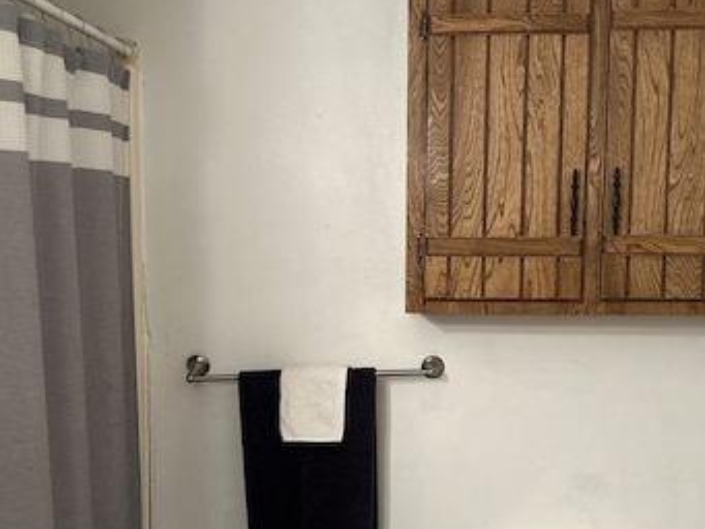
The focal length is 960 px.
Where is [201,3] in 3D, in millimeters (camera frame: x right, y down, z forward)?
(-378, -651, 2498)

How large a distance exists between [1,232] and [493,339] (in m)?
1.20

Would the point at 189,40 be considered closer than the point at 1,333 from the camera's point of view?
No

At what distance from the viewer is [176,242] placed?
251 cm

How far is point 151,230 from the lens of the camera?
2.52 m

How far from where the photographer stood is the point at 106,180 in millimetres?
2176

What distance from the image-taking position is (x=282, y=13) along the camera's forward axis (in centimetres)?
247

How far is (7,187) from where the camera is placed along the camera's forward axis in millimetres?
1747

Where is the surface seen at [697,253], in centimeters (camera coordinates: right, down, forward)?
(76, -2, 213)

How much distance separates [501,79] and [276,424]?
0.97 metres

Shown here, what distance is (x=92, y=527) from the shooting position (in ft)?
6.59

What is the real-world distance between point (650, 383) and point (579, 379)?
0.17m

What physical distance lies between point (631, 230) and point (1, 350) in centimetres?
134

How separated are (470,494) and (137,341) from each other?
942 millimetres

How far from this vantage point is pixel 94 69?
7.17 ft

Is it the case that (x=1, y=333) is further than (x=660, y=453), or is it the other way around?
(x=660, y=453)

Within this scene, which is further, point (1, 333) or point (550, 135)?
point (550, 135)

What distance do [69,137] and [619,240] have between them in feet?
3.95

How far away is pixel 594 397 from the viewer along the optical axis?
2.36m

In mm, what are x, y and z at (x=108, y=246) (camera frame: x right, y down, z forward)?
(-545, -37, 2176)

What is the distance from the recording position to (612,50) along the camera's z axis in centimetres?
217
